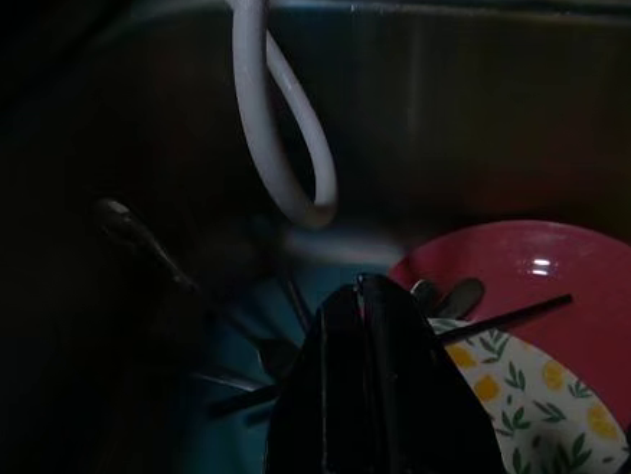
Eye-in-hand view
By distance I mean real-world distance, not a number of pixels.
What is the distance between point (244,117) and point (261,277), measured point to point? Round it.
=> 22 centimetres
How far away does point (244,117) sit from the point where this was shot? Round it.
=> 19 centimetres
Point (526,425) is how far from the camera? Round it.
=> 31 centimetres
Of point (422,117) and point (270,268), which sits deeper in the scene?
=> Point (270,268)
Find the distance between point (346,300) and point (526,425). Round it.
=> 26 centimetres
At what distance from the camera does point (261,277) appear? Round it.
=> 40 centimetres
